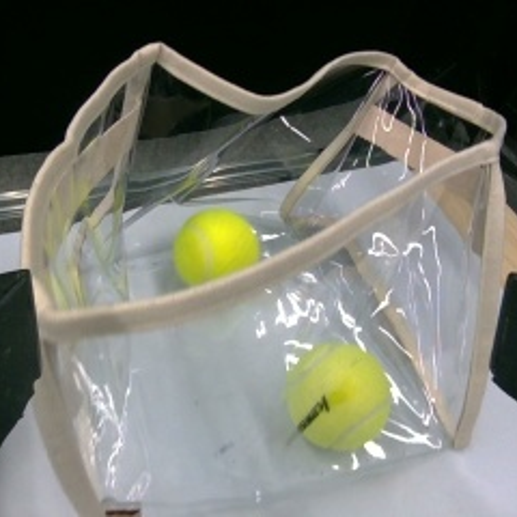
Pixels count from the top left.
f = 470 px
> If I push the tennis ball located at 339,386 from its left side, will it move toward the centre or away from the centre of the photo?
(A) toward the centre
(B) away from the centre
B
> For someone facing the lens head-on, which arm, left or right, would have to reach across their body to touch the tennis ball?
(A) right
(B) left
A
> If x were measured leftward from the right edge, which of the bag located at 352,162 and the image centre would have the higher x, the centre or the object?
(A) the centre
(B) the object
A
